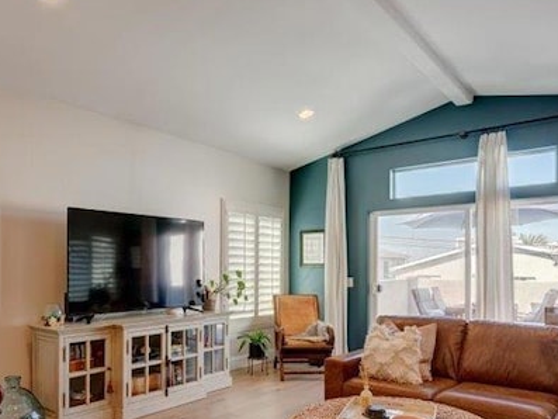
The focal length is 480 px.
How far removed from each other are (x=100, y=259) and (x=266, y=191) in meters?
2.83

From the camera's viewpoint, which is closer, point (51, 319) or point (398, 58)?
point (51, 319)

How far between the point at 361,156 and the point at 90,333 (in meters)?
3.94

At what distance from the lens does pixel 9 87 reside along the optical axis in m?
3.81

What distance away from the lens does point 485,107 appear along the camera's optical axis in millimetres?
5369

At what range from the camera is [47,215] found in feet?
13.2

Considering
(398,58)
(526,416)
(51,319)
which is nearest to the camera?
(526,416)

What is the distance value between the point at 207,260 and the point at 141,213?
103 centimetres

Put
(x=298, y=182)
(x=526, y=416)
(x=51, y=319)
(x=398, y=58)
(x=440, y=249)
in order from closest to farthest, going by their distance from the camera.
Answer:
(x=526, y=416)
(x=51, y=319)
(x=398, y=58)
(x=440, y=249)
(x=298, y=182)

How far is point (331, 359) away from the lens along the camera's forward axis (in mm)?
3617

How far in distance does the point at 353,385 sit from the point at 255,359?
258cm

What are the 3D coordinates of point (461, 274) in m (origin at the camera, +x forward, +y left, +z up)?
(5.44, -2.04, -0.74)

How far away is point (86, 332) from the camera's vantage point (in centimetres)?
371

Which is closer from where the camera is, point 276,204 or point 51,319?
point 51,319

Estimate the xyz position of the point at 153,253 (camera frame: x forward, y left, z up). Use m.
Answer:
(4.49, 1.19, -0.42)

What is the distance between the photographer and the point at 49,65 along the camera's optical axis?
363 cm

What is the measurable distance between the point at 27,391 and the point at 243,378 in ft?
7.89

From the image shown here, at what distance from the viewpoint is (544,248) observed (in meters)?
4.96

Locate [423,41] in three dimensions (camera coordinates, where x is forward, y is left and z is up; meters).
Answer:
(3.86, -1.12, 1.30)

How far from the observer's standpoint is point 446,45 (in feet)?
13.0

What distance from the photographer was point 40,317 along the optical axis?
3.89 meters

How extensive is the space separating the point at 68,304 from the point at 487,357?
3259mm
